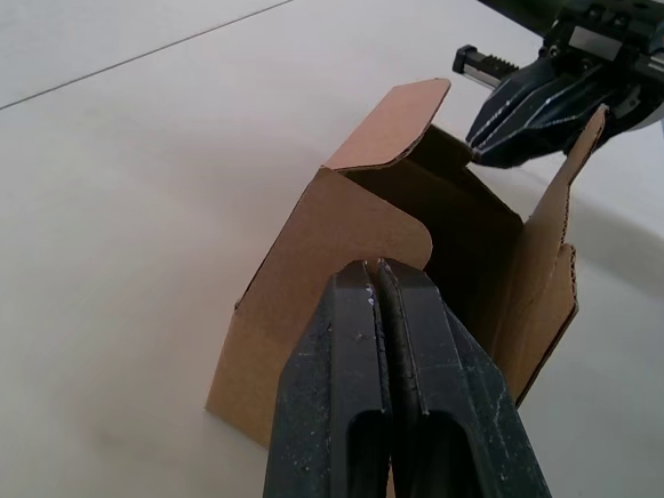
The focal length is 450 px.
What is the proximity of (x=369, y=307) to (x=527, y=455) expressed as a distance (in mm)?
31

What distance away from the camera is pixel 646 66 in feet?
0.55

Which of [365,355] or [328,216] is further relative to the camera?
[328,216]

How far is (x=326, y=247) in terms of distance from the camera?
0.342 ft

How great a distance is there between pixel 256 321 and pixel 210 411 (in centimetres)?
5.9

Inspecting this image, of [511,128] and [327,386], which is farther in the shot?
[511,128]

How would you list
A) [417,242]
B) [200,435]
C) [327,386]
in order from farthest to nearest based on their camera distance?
[200,435] → [417,242] → [327,386]

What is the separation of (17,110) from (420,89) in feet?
0.68

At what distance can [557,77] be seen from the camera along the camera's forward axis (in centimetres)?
17.5

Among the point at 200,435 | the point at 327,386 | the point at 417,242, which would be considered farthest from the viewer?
the point at 200,435

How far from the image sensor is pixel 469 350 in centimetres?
6.8

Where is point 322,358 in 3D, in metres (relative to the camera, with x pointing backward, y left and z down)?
(-0.067, 0.001, 0.016)

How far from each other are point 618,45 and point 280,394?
0.611 feet

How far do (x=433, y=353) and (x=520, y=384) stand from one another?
40mm

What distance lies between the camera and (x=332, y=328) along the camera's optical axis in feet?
0.23

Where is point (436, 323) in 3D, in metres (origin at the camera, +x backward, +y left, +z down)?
(-0.070, -0.016, 0.011)

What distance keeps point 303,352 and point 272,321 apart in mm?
39

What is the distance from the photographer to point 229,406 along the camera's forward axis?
13.9cm

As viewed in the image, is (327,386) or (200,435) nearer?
(327,386)

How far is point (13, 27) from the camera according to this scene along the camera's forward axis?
258 millimetres

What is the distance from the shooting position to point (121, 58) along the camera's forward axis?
0.889 feet

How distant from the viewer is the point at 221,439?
14.6cm

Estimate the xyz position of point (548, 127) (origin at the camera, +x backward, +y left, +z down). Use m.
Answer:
(-0.155, -0.076, -0.043)
